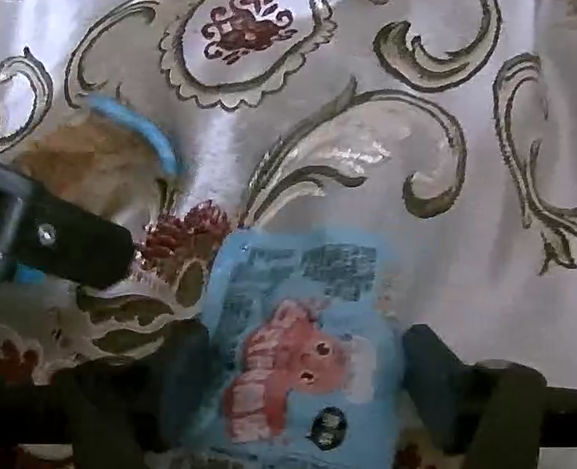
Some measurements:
What's the range from the camera to the point at (485, 214)? I need it in cm. Round it. Don't use digits.
eighteen centimetres

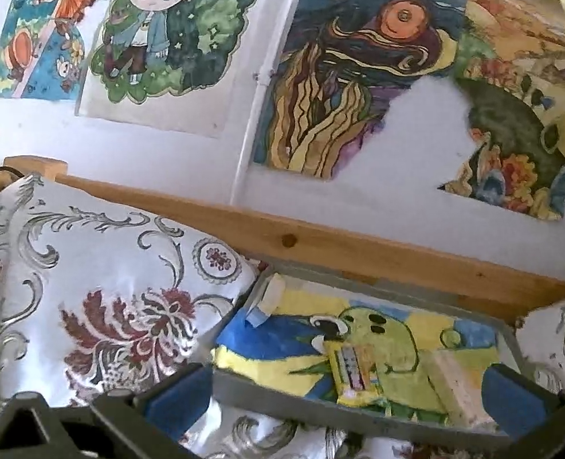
What's the range from the camera to the point at (309, 35)? I need it in cm. Round it. Don't use digits.
sixty-one centimetres

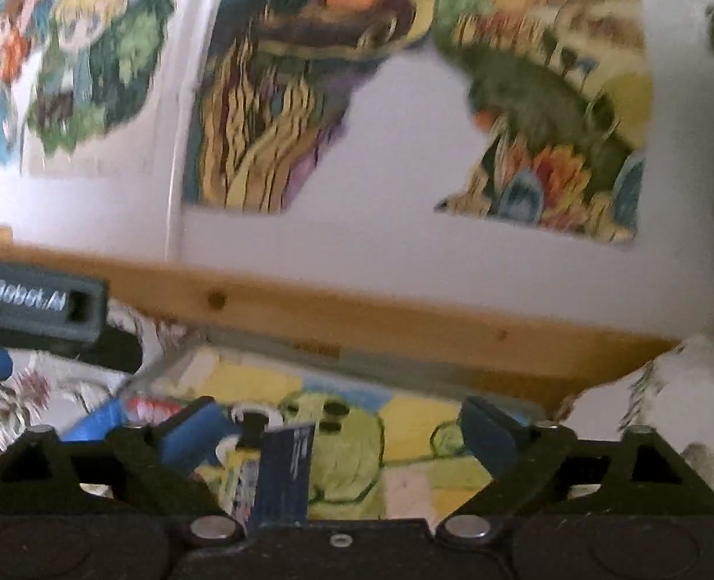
What's the range from the camera to the point at (97, 53)? I need it in cm. Round it. Don't use digits.
forty-six centimetres

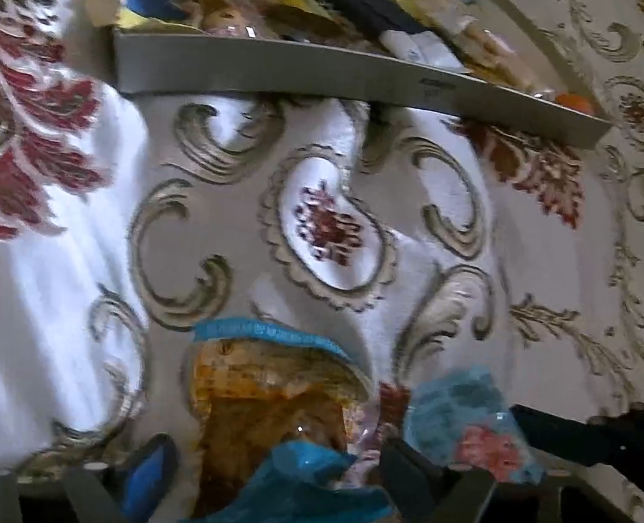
What's the range from the camera to the point at (502, 181)? I need it in cm. Round it. Don't use digits.
twenty-seven centimetres

